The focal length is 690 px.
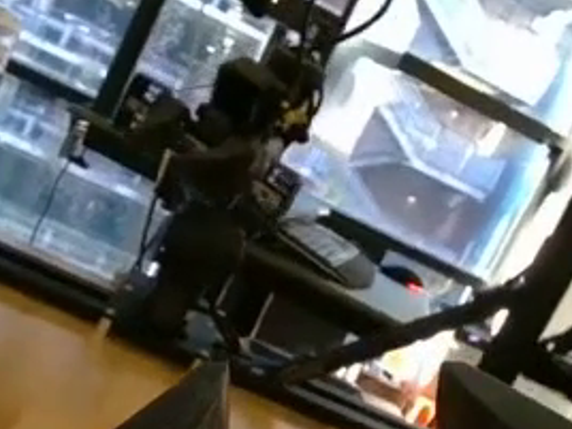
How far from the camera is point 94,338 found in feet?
2.296

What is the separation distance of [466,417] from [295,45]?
0.615 m

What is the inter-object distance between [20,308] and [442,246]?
3.425 meters

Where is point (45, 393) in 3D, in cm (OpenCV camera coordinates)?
(-19.3, 14.4, 53.9)

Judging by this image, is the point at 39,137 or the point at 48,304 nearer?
the point at 48,304

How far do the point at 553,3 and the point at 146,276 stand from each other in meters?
3.750

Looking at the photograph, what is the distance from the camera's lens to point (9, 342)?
0.599 m

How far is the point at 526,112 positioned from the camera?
4.005 m

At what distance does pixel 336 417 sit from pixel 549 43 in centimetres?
370.3

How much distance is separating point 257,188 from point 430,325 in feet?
0.936

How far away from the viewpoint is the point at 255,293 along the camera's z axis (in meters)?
1.282

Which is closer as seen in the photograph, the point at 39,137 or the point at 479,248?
the point at 39,137

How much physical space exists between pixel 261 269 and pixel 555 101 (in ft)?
10.673

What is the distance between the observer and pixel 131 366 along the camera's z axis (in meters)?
0.670

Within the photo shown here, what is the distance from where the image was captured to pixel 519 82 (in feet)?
13.151

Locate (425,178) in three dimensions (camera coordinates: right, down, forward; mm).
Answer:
(772, -195, 3891)

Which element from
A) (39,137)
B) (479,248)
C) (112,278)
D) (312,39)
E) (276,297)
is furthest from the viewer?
(479,248)

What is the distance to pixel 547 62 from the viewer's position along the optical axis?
3.997 meters

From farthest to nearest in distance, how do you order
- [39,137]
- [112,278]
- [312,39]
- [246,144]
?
[39,137] > [112,278] > [312,39] > [246,144]

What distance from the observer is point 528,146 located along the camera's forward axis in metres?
3.898

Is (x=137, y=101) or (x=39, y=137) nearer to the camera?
(x=137, y=101)

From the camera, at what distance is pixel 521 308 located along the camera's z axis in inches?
30.52

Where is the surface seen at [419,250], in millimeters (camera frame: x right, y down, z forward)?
(752, 211, 3944)
